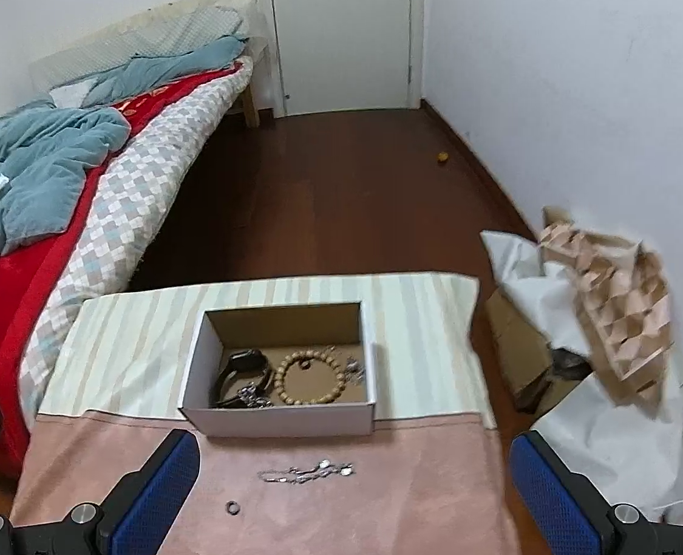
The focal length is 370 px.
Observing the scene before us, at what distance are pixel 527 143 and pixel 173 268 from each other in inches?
50.64

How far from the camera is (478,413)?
0.359 metres

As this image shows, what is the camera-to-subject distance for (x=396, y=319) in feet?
1.498

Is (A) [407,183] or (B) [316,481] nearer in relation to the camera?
(B) [316,481]

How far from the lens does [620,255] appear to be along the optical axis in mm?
670

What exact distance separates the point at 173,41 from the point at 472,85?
1602 mm

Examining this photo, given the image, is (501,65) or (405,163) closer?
(501,65)

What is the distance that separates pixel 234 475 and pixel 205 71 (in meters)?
1.740

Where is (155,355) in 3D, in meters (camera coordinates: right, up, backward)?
(-0.234, -0.091, -0.420)

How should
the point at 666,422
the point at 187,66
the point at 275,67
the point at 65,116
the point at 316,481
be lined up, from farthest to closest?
the point at 275,67 > the point at 187,66 > the point at 65,116 > the point at 666,422 > the point at 316,481

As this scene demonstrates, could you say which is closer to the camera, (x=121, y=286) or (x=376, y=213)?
(x=121, y=286)

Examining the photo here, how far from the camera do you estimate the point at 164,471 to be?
0.079 metres

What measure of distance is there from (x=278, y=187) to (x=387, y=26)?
1.277m

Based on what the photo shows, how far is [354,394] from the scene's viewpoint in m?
0.382

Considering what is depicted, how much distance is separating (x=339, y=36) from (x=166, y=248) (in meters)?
1.583

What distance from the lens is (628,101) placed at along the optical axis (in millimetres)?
589

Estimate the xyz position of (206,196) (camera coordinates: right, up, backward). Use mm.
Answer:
(-593, 370, -1562)

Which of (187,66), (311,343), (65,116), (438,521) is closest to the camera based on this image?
(438,521)

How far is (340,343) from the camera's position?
1.412ft

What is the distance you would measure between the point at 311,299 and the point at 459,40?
1.644 metres

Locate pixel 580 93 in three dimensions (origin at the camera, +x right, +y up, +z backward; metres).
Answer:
(0.616, 0.514, -0.756)

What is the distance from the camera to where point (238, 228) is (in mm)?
1369

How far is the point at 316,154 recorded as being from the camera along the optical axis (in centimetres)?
178.6
